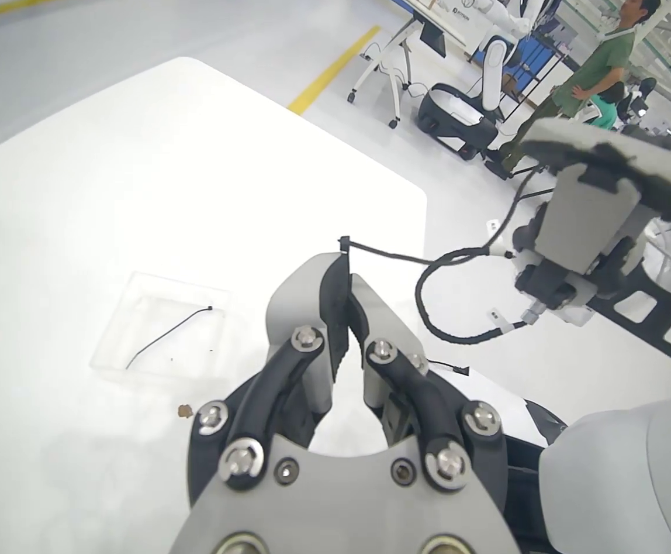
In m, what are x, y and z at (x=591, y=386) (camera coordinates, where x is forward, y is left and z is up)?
(1.707, -1.694, -0.735)

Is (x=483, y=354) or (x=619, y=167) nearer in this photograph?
(x=619, y=167)

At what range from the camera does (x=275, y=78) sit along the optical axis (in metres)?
2.084

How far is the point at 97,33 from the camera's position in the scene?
1.595m

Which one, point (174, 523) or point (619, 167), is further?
point (174, 523)

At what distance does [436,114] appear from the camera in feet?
7.880

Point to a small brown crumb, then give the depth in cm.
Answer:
(186, 412), 26.2 cm

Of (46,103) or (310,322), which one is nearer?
(310,322)

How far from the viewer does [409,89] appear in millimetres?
2916

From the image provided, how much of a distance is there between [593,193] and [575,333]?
257.0cm

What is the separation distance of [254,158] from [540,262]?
1.545ft

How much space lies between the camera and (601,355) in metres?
1.899

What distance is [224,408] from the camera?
76 mm

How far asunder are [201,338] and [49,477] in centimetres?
15.5

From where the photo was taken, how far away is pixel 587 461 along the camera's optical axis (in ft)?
1.046

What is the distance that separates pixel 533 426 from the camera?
72.2 cm

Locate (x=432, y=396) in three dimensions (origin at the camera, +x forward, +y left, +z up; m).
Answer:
(0.073, -0.026, -0.032)

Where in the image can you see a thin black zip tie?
(170, 330)

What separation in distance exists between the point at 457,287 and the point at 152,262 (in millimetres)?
1719
